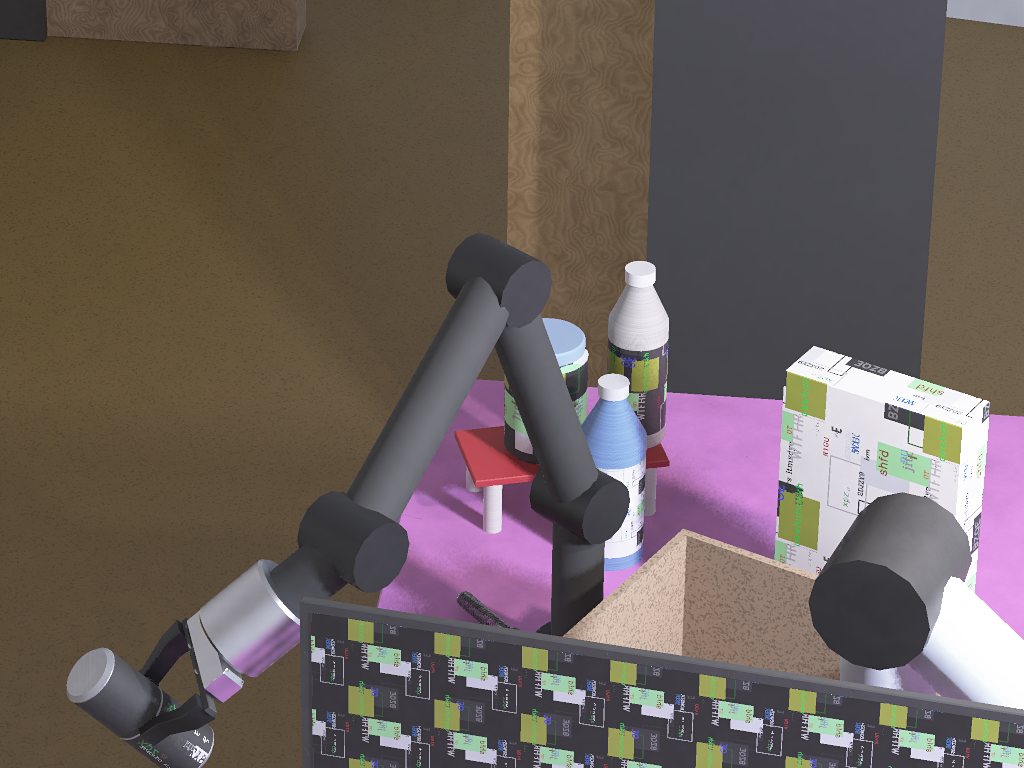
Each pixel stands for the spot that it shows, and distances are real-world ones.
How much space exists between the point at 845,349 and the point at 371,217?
5.021 feet

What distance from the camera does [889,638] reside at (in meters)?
3.227

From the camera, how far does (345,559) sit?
3363mm

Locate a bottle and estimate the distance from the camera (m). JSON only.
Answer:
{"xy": [641, 348], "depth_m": 4.040}

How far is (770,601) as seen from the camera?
374.8cm

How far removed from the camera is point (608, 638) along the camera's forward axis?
3.687 m

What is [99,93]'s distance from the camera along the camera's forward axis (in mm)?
6637

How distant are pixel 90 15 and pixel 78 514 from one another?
4.783 ft

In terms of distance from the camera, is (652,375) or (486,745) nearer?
(486,745)

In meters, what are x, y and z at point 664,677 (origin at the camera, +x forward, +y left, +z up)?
(3.104, -0.115, -0.221)

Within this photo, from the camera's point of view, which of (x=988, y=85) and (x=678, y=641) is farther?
(x=988, y=85)

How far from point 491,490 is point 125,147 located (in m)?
2.537

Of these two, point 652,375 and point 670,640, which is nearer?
point 670,640

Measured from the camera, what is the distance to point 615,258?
527.4cm

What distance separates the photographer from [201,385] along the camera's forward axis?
5.851m

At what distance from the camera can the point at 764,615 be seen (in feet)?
12.333

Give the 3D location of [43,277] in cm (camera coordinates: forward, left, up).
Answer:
(611.5, 69.5, 15.8)

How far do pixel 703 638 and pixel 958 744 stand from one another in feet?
2.502
